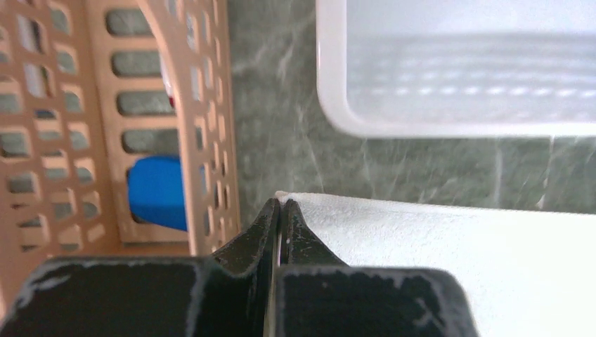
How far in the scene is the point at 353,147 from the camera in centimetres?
20.1

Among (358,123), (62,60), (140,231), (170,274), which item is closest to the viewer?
(170,274)

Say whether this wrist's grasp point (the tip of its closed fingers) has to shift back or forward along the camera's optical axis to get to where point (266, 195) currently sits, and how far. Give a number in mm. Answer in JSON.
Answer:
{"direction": "forward", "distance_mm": 58}

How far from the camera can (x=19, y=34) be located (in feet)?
0.429

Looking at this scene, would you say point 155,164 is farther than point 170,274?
Yes

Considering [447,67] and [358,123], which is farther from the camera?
[447,67]

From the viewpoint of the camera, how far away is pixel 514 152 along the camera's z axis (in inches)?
8.03

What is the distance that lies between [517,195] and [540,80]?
77 millimetres

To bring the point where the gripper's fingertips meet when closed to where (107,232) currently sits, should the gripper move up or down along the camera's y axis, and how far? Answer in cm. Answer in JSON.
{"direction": "down", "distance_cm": 2.2}

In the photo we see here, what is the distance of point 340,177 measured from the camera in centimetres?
20.5

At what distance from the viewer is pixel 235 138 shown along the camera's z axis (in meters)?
0.198

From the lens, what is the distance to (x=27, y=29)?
141mm

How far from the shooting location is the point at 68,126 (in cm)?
15.9

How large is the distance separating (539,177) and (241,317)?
23.8 centimetres

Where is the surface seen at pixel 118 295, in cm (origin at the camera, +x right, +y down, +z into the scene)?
(-1.9, 1.3, 3.2)

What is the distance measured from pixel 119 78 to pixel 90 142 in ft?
0.140

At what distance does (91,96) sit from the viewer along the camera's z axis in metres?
0.179

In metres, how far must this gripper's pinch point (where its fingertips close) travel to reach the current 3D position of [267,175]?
0.058

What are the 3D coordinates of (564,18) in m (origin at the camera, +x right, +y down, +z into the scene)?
(0.164, -0.093, 0.184)

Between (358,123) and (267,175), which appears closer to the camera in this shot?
(358,123)

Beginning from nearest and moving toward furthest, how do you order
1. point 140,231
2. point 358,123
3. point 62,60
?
point 358,123, point 62,60, point 140,231

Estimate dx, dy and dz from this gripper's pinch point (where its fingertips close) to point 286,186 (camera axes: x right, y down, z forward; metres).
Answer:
(-0.001, -0.007, 0.057)

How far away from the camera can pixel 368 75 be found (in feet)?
0.623

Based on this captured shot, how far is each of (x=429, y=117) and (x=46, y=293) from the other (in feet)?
0.668

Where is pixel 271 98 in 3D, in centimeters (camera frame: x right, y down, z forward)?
(-1.6, -4.6, 19.4)

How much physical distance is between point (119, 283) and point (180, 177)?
0.508ft

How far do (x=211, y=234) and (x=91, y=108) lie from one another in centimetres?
11.2
